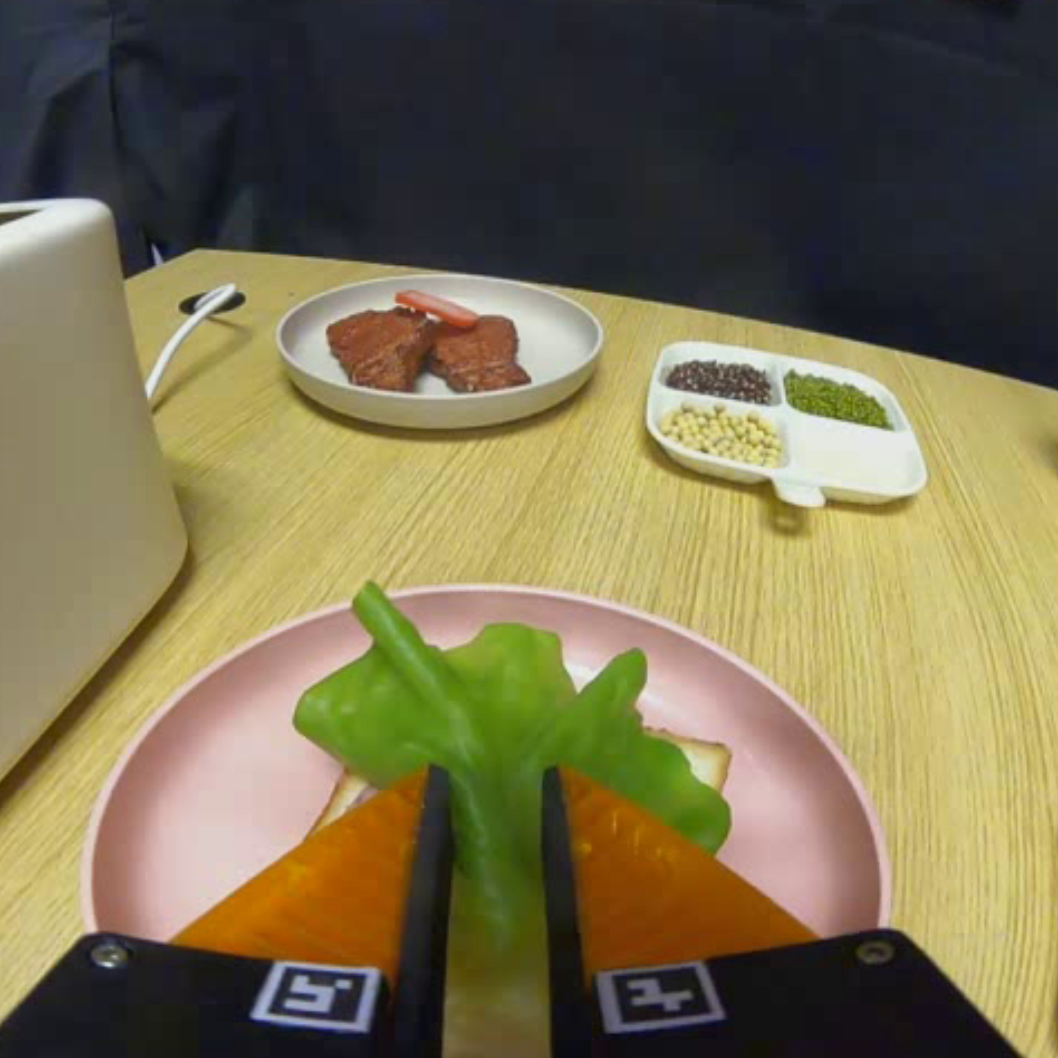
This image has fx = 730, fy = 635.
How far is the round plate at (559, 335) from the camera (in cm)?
49.0
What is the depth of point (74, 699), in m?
0.226
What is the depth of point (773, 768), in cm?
19.7
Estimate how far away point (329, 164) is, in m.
0.792
